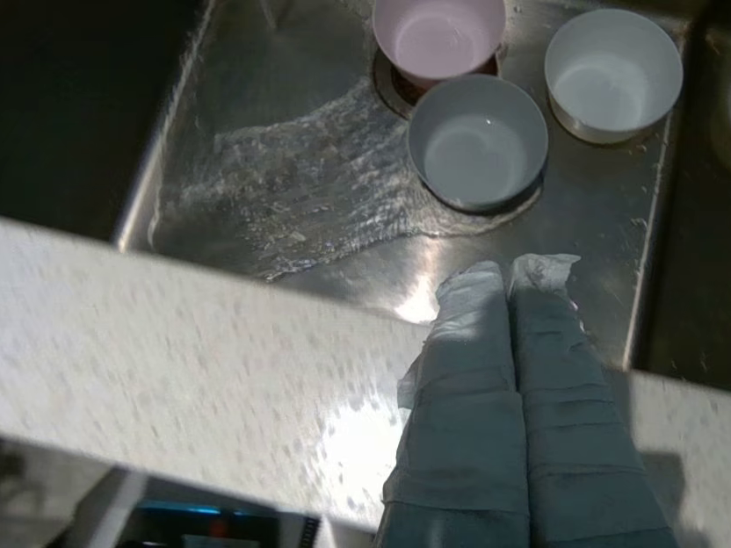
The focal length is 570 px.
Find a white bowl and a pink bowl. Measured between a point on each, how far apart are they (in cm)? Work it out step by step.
White bowl: at (611, 60), depth ≈ 53.0 cm
Pink bowl: at (436, 33), depth ≈ 54.3 cm
Gap across the image ≈ 16.9 cm
Depth gap = 54.3 − 53.0 = 1.3 cm
Distance = √(gap across the image² + depth gap²) = √(16.9² + 1.3²) = 16.9 cm
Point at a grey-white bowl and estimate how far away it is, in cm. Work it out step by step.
Position in the image: (479, 128)
Opposite edges: (417, 171), (539, 110)
Span in the image = √((539 − 417)² + (171 − 110)²) = 136 px
Real span ≈ 11.9 cm
Depth = focal length × real span ÷ span in the image = 570 × 11.9 ÷ 136 = 49.9 cm
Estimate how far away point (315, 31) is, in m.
0.56
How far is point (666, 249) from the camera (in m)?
0.49
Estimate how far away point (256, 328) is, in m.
0.27
